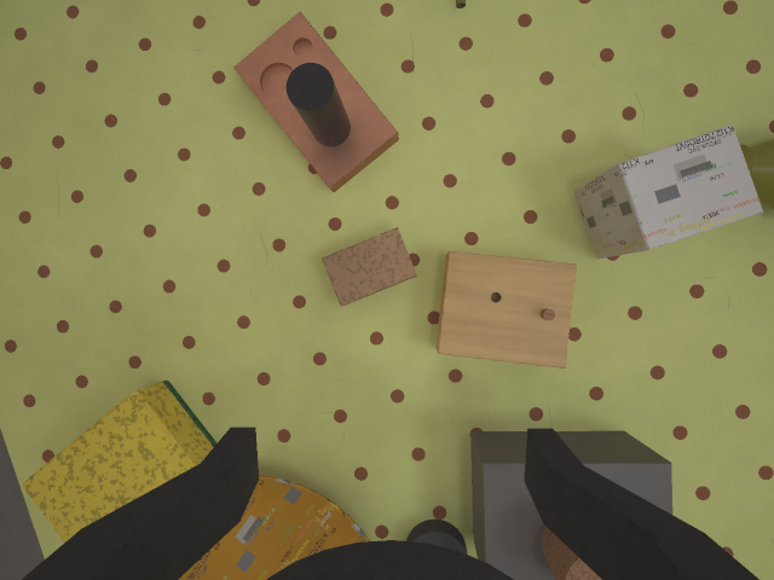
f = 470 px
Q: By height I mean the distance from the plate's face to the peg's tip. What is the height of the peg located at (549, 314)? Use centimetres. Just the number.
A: 0.8
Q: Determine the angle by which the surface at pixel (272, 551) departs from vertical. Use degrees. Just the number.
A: 90
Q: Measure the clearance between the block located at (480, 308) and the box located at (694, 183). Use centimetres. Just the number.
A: 2.5
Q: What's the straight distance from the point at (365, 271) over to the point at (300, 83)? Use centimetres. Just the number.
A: 12.0
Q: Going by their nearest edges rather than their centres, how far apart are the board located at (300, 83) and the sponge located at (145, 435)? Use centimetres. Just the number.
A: 18.1
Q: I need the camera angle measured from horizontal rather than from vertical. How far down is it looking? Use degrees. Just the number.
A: 86
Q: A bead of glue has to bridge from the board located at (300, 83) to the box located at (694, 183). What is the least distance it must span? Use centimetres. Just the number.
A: 12.6
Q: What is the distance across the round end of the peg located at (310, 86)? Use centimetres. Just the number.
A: 2.6
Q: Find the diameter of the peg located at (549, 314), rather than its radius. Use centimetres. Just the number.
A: 0.7
